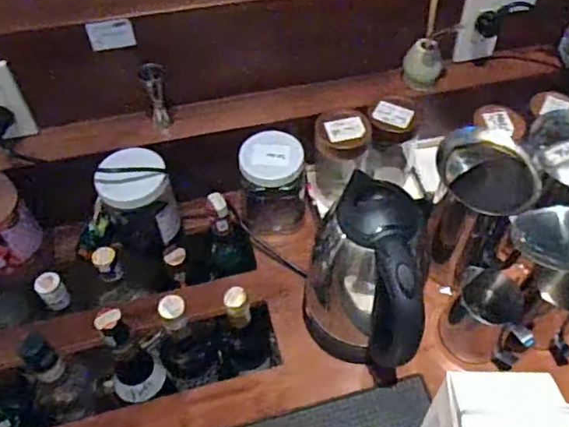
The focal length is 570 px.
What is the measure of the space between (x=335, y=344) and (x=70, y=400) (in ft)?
1.23

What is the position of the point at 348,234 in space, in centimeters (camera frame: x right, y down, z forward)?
(7.1, 2.3, 62.2)

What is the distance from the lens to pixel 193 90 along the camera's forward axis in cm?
83.2

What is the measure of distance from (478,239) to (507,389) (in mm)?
298

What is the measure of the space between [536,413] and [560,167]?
1.130 feet

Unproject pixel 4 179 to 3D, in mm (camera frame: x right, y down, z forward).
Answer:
(-355, -45, 756)

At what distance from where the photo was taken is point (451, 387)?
1.503 feet

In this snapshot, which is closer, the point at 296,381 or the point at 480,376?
the point at 480,376

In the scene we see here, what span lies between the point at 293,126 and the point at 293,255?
0.21 metres

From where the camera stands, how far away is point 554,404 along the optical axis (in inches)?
16.96

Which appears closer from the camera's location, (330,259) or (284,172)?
(330,259)

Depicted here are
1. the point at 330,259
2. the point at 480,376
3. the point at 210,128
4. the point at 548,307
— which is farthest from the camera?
the point at 210,128

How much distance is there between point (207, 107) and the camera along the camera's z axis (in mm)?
853

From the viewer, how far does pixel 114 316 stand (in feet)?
2.34

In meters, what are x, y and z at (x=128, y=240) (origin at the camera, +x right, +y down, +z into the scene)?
(-0.224, 0.037, 0.847)

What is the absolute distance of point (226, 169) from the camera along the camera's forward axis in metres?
0.88

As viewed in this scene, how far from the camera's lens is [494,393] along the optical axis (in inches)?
17.52

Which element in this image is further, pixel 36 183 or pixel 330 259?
pixel 36 183

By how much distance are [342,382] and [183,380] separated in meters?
0.22

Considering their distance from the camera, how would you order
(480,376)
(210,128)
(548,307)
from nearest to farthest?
(480,376), (548,307), (210,128)

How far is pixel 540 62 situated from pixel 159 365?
0.75 metres

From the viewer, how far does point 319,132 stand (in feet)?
2.53

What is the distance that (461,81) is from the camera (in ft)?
2.81
